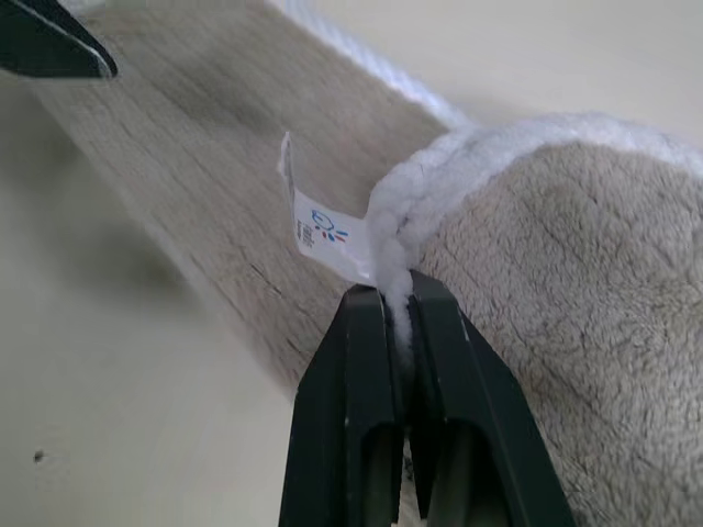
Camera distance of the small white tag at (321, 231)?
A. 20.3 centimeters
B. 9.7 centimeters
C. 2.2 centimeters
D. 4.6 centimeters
B. 9.7 centimeters
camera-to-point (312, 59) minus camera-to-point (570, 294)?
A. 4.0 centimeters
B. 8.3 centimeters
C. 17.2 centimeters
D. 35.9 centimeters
B. 8.3 centimeters
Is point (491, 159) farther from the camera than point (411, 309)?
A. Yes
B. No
A. Yes
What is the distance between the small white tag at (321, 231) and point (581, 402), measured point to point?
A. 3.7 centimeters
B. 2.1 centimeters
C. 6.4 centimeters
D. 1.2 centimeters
C. 6.4 centimeters
